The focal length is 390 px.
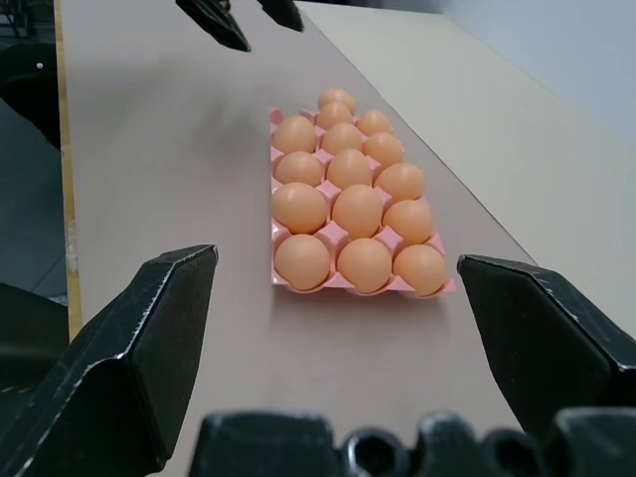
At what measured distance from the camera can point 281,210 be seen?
292mm

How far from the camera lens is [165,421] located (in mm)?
66

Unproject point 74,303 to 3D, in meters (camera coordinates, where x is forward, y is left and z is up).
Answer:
(0.251, 0.154, -0.043)

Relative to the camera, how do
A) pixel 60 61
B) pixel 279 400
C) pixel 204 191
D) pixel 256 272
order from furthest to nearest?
1. pixel 60 61
2. pixel 204 191
3. pixel 256 272
4. pixel 279 400

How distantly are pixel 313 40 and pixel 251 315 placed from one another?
0.546 meters

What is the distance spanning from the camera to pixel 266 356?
25.0 centimetres

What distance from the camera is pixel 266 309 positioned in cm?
27.6

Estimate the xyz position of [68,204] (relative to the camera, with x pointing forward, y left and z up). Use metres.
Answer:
(0.309, 0.195, 0.026)

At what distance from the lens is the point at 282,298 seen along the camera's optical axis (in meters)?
0.285

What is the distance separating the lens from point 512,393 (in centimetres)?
7.9

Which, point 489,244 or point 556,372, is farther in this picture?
point 489,244

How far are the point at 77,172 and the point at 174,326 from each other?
32.9 cm

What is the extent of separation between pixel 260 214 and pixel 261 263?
58mm

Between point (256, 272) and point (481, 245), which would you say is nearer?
point (256, 272)

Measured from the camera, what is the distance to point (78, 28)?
51.9 centimetres

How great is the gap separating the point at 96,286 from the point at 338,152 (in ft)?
0.752

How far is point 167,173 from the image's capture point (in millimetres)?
355

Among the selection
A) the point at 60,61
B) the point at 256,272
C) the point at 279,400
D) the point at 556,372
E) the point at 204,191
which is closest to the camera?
the point at 556,372

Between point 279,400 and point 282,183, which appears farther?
point 282,183

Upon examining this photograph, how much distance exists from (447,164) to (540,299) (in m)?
0.420

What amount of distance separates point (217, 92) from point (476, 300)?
44.6cm

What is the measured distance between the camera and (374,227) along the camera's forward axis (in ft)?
1.020

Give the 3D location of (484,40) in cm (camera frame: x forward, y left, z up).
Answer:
(79.4, -34.9, 40.2)
